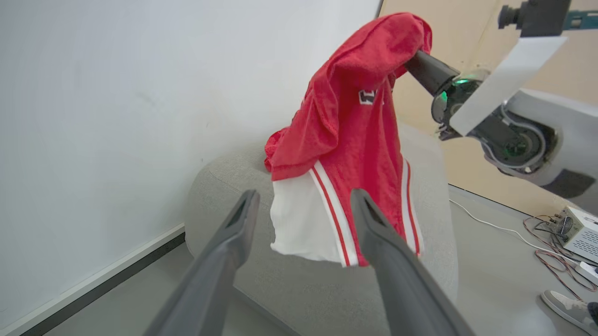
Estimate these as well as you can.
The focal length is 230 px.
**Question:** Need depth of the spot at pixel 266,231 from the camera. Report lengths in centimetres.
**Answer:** ~40.9 cm

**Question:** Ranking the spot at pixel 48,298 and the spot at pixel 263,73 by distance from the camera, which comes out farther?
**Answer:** The spot at pixel 263,73

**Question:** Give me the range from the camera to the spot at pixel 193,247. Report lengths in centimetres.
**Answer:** ~53.6 cm

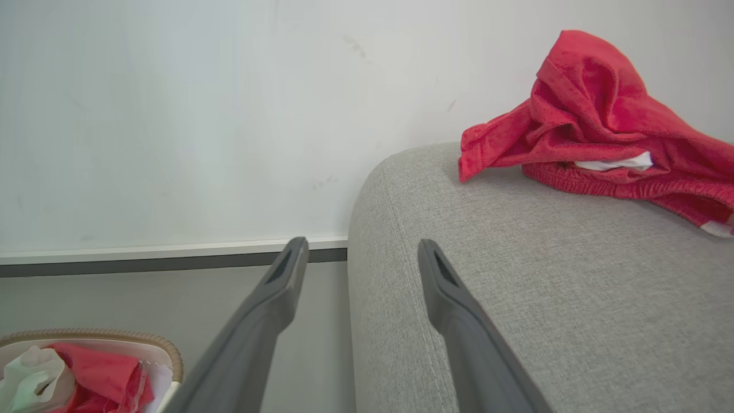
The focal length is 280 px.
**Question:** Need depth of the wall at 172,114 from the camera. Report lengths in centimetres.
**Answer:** ~42.9 cm

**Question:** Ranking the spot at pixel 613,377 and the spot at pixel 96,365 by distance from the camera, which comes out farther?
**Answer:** The spot at pixel 96,365

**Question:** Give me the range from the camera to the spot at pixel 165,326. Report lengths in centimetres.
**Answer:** ~51.6 cm

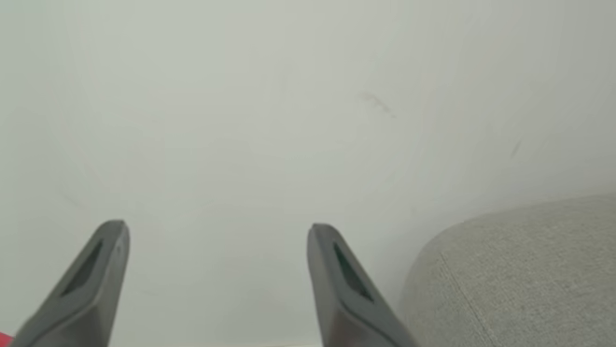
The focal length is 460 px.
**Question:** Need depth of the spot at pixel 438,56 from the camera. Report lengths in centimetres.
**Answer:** ~56.4 cm

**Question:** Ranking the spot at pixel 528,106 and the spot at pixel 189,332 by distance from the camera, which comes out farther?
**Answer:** The spot at pixel 189,332

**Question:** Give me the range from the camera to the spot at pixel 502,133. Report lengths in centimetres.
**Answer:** ~60.3 cm

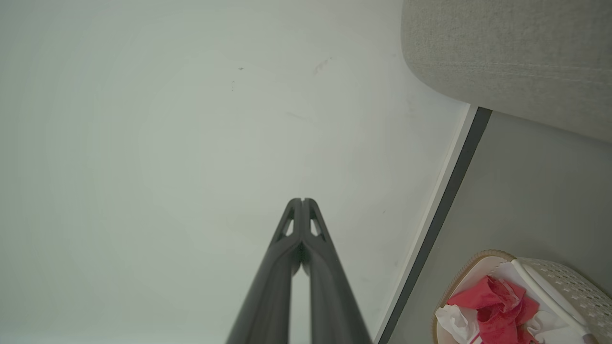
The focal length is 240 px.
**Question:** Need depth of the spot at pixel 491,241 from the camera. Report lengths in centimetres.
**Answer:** ~54.1 cm

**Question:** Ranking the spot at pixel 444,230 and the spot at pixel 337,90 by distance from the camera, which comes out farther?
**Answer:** The spot at pixel 444,230

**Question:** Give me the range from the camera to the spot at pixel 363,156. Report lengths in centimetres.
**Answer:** ~58.9 cm

